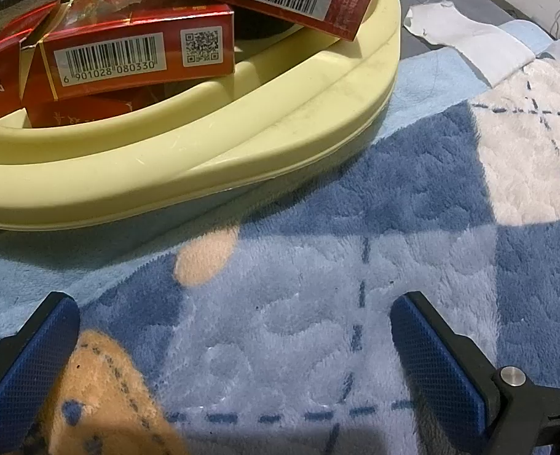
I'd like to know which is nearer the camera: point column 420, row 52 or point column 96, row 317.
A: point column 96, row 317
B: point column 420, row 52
A
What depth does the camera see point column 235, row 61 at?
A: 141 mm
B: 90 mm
A
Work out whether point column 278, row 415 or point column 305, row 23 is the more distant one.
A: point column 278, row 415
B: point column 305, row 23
B
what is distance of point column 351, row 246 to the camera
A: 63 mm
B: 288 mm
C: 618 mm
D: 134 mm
D
